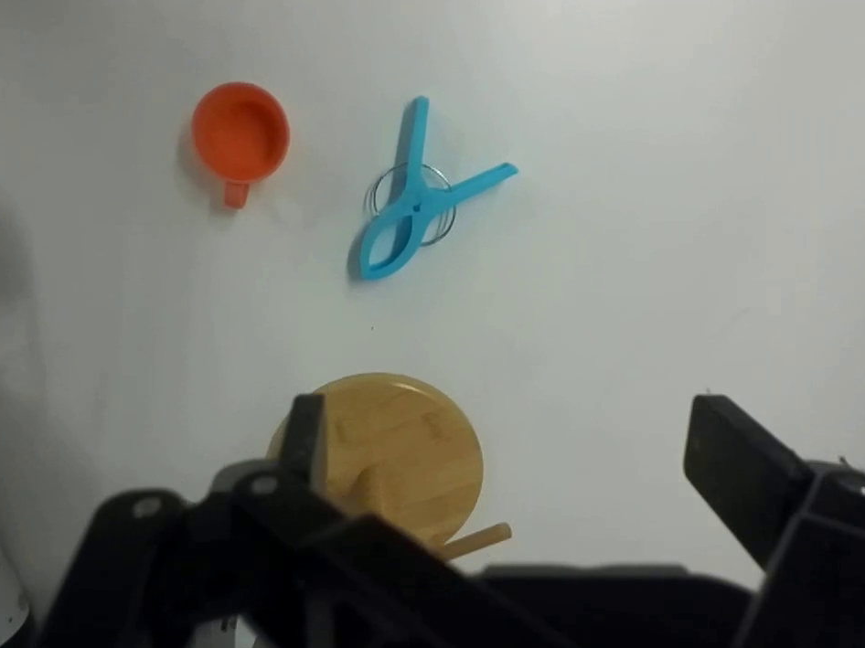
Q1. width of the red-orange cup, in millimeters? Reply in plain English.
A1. 60 mm wide.

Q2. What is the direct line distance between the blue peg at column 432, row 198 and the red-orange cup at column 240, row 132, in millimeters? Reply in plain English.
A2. About 128 mm.

